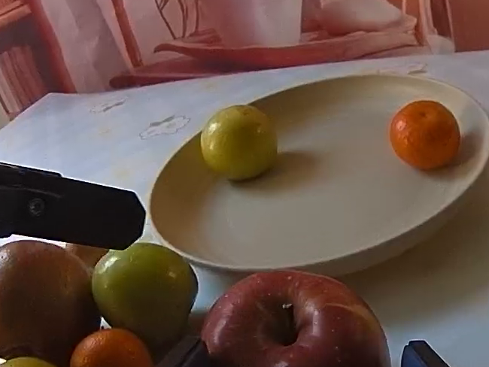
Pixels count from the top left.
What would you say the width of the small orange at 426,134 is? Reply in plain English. Something like 1.5 in.
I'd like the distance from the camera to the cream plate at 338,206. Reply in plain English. It's roughly 11.9 in from the lens.
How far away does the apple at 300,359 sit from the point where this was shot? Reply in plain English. 4.9 in from the camera.
